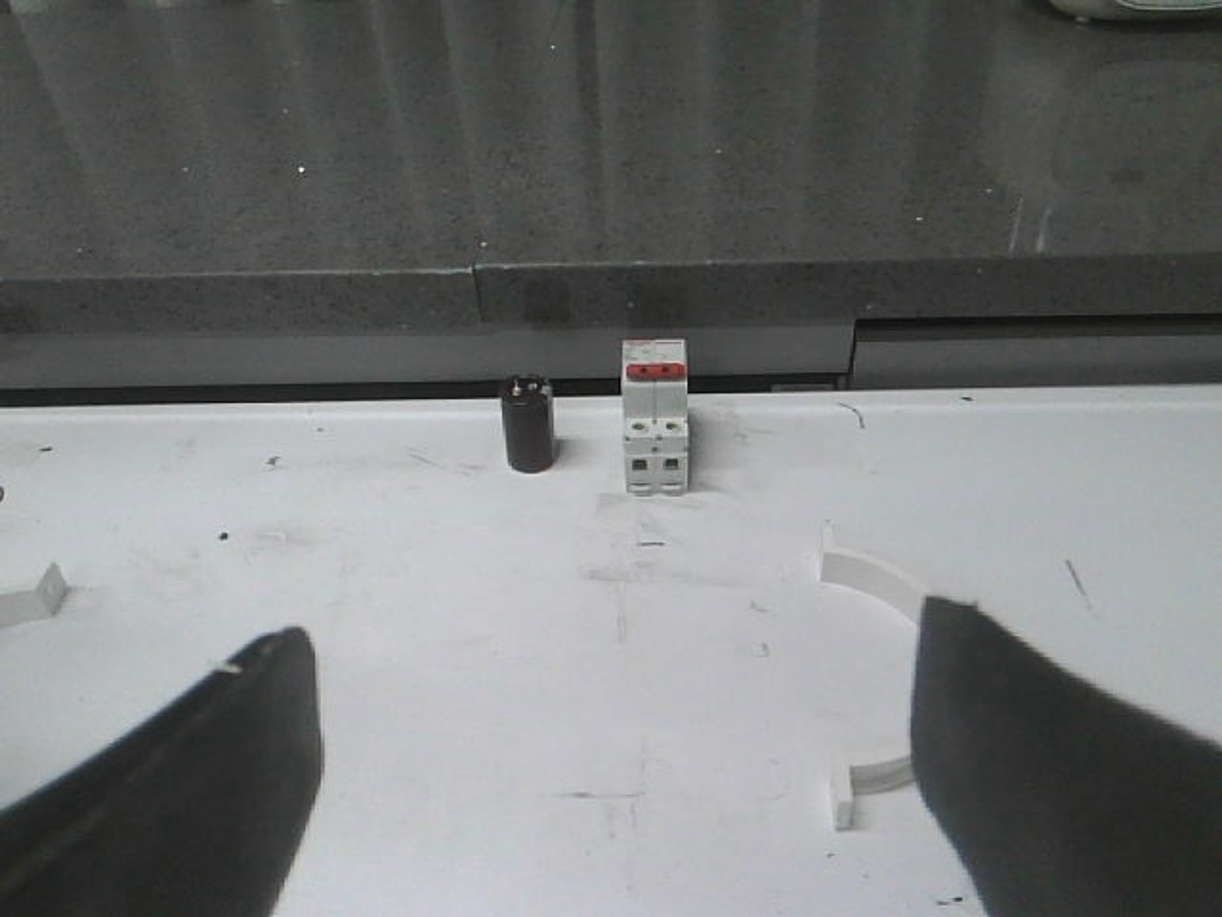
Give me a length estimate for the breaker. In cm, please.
8.4 centimetres
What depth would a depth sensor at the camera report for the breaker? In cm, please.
49.4 centimetres
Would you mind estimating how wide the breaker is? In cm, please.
3.4 centimetres
